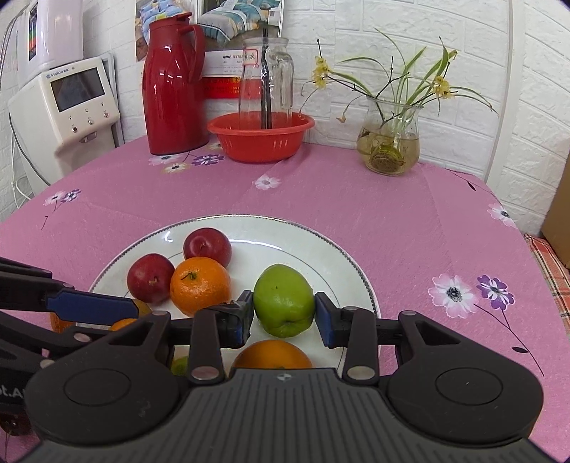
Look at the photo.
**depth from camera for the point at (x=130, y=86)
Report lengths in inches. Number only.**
22.1

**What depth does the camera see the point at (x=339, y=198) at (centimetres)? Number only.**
33.0

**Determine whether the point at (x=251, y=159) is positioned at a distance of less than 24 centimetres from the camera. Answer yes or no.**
No.

